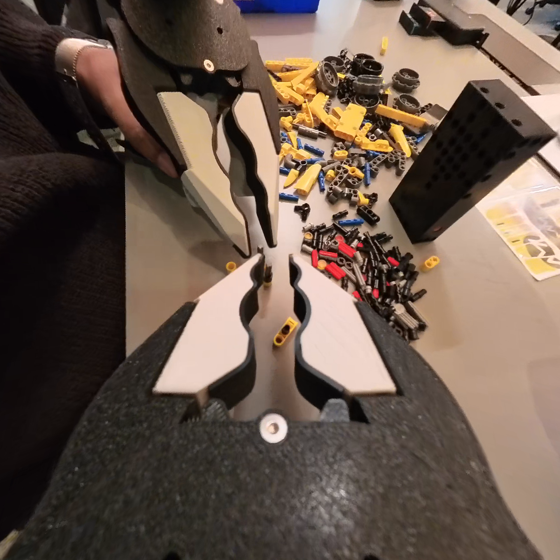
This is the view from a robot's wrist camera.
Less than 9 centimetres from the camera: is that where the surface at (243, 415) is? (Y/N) N.
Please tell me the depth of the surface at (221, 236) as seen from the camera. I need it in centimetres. 20.9 centimetres.
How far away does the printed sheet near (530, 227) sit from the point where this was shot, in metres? 0.244 metres.
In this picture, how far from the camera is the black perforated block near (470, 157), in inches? 6.2 inches.
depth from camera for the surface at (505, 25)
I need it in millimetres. 476 millimetres.
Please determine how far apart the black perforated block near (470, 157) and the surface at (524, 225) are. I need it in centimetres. 15.6 centimetres.
